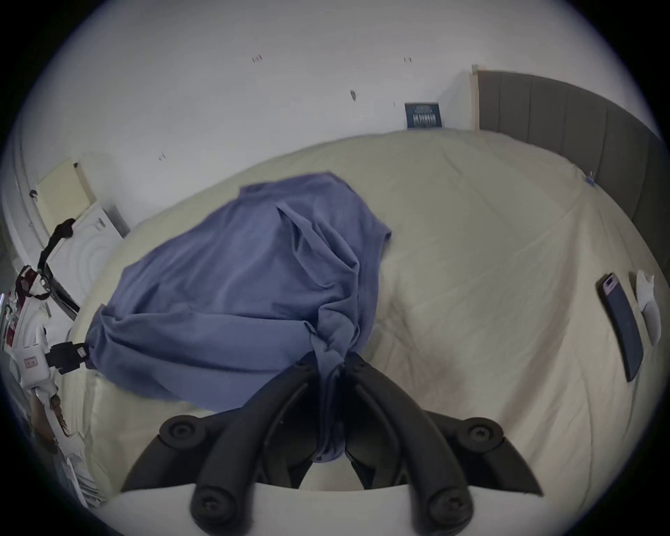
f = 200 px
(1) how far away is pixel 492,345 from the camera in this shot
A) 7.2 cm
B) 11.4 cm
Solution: B
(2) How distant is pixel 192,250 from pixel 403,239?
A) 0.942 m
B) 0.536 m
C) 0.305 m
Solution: C
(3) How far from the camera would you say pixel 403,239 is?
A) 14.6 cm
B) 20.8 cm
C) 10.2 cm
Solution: B
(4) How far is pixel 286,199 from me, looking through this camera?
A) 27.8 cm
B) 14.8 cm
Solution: A
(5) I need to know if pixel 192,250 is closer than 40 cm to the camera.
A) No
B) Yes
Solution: B
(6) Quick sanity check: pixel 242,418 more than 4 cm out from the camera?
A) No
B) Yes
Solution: B
